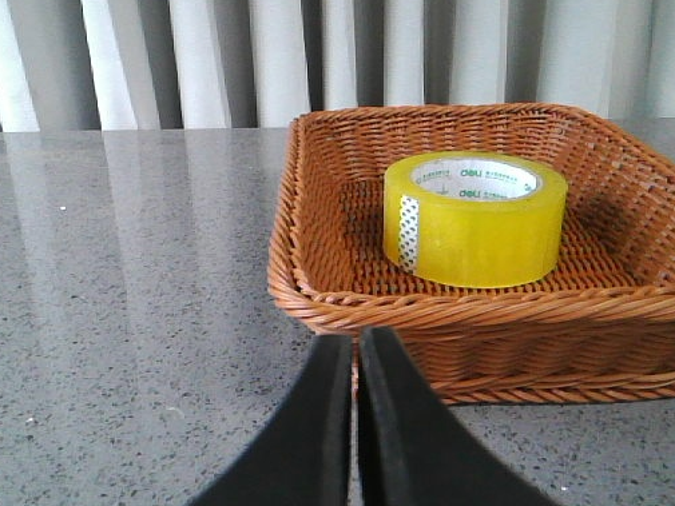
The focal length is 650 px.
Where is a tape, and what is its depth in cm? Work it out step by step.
Location: (471, 218)
Edges: (384, 214), (560, 224)
Size in the image = sqrt((560 - 384)**2 + (224 - 214)**2) = 176 px
Real size ~ 10.5 cm
Distance = focal length * real size / size in the image = 650 * 10.5 / 176 = 38.8 cm
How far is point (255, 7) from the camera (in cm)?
72.5
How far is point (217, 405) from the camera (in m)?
0.302
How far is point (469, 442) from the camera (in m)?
0.076
